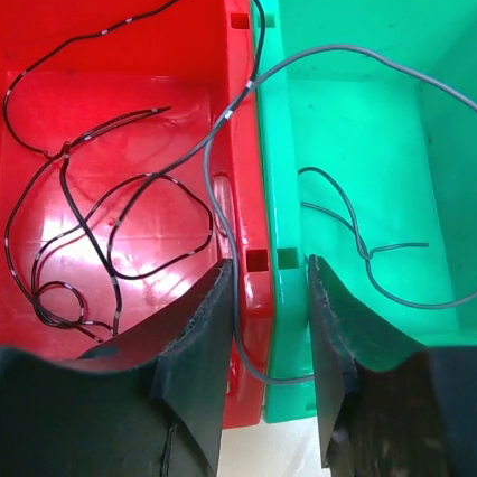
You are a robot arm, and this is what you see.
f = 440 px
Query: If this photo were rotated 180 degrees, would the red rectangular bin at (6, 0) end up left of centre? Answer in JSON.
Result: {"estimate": "no"}
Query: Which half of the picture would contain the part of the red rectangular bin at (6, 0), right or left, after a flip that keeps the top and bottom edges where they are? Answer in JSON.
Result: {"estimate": "right"}
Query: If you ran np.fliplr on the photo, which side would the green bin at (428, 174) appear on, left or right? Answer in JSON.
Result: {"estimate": "left"}
